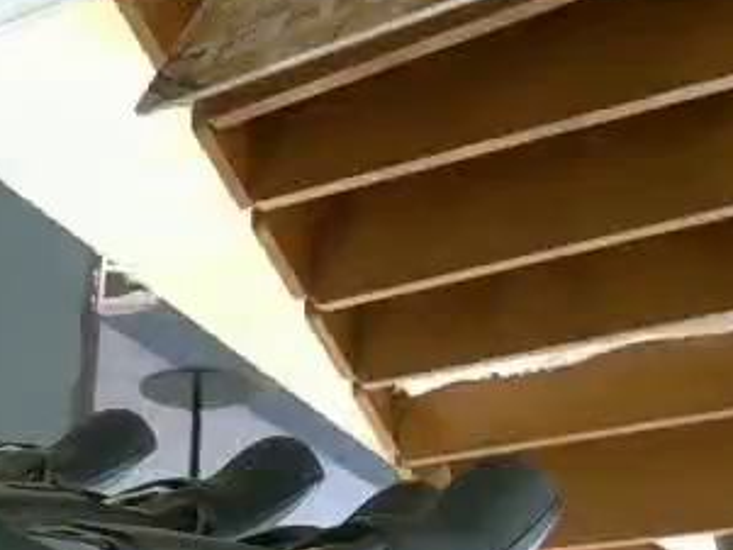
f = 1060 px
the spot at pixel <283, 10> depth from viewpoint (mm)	134
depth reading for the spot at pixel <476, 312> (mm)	232
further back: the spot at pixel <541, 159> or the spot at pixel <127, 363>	spot at pixel <127, 363>
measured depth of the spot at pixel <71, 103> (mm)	322
